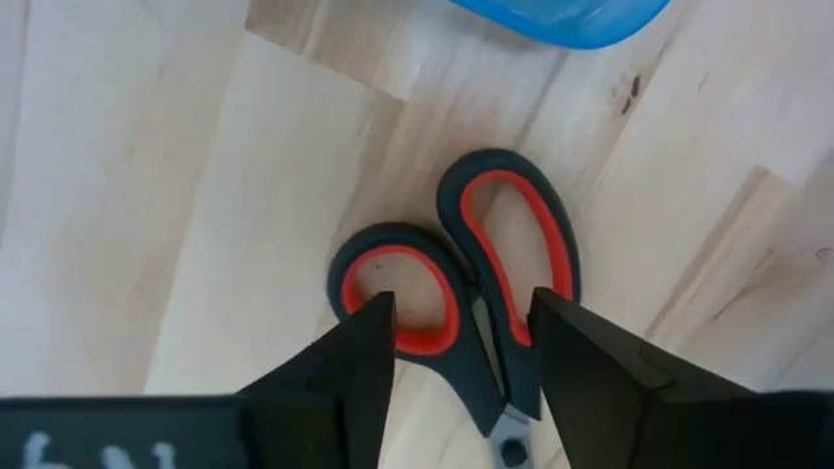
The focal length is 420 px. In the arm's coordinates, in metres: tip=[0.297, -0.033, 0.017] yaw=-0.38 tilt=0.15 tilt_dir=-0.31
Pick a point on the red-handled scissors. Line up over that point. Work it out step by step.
Red-handled scissors: at (459, 288)
Spot straight below the gripper: (445, 270)
Gap right in the picture ≈ 0.004 m
Gap up in the picture ≈ -0.006 m
Picture right, in the arm's axes = (cos(yaw), sin(yaw)) = (cos(-0.38), sin(-0.38)) = (0.929, -0.371)
Picture up, in the arm's axes = (-sin(yaw), cos(yaw)) = (0.371, 0.929)
Move = gap right × picture right + gap up × picture up = 0.004 × (0.929, -0.371) + (-0.006) × (0.371, 0.929) = (0.001, -0.007) m
New position = tip + move = (0.297, -0.033) + (0.001, -0.007) = (0.298, -0.040) m
Length of the move = √(0.001² + (-0.007)²) = 0.007 m
Lined up already (within 0.02 m)? 0.007 < 0.02, so yes
